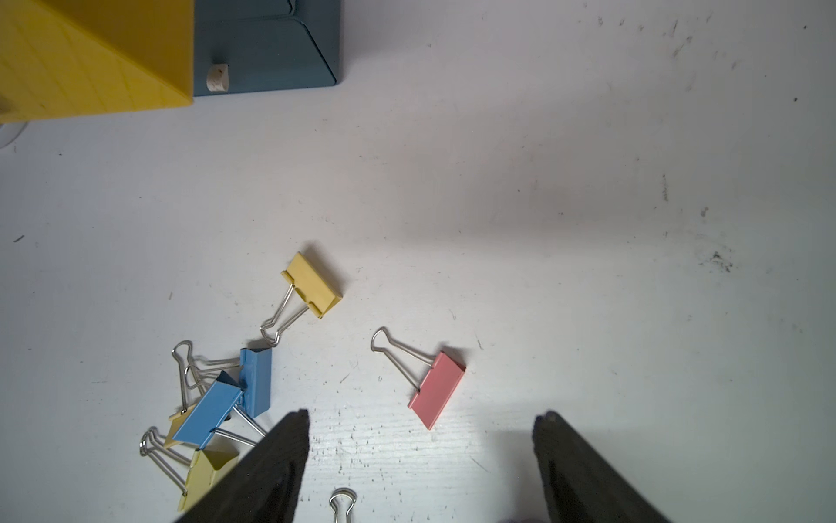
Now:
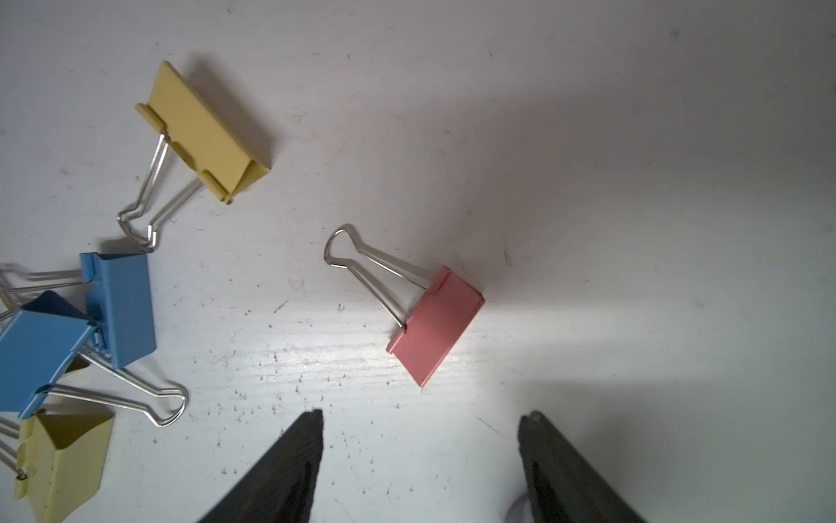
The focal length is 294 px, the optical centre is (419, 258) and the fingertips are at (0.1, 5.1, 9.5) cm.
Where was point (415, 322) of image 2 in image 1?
[424, 386]
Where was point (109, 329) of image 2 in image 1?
[251, 392]
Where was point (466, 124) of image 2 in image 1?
[449, 268]
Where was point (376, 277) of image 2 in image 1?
[401, 359]
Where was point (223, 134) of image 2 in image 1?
[322, 284]
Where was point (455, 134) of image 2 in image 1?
[444, 273]
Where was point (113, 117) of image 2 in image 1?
[264, 274]
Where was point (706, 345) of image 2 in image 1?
[625, 403]
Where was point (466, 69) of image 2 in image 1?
[447, 239]
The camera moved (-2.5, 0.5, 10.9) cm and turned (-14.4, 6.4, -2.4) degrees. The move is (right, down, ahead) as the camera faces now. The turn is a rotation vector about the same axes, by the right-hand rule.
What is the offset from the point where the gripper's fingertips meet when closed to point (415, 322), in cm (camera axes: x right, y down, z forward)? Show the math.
In image 1: (424, 386)
Lens distortion: small
With the camera's turn undone = (424, 386) rotated by (14.4, -6.4, 2.4) degrees = (388, 305)
Disparity in x = 388 - 415 = -27 px
Pixels from centre = 388 - 419 = -31 px
Depth = (focal length * move right - pixels from centre * move ahead) / disparity = (294 * (-2.5) - (-31) * 10.9) / (-27) = (-735 - (-337.9)) / (-27) = -397.1 / (-27) = 14.7 cm
Right of the camera: about -0.2 cm
Down from the camera: about 3.0 cm
Offset = (right, down, depth) - fingertips = (-0.2, 3.0, 14.7) - (0.1, 5.1, 9.5) = (-0.3, -2.1, 5.2) cm
Between the fingers? no
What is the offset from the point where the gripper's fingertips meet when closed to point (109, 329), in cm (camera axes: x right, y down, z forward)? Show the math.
In image 1: (251, 392)
Lens distortion: small
With the camera's turn undone = (251, 392) rotated by (14.4, -6.4, 2.4) degrees = (216, 309)
Disparity in x = 216 - 109 = 107 px
Pixels from centre = 216 - 419 = -203 px
Depth = (focal length * move right - pixels from centre * move ahead) / disparity = (294 * (-2.5) - (-203) * 10.9) / 107 = (-735 - (-2212.7)) / 107 = 1477.7 / 107 = 13.8 cm
Right of the camera: about -14.7 cm
Down from the camera: about 3.1 cm
Offset = (right, down, depth) - fingertips = (-14.7, 3.1, 13.8) - (0.1, 5.1, 9.5) = (-14.8, -2.0, 4.3) cm
Between the fingers? no
